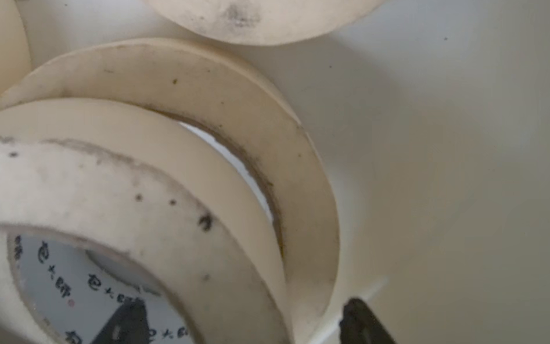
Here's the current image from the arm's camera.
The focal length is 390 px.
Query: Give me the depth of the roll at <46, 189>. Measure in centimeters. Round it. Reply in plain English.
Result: 7 cm, roughly.
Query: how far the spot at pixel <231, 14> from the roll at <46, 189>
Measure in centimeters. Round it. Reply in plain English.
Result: 6 cm
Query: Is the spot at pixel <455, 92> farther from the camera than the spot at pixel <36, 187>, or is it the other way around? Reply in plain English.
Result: Farther: the spot at pixel <455, 92>
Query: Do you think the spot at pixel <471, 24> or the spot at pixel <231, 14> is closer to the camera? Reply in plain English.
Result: It's the spot at pixel <231, 14>.
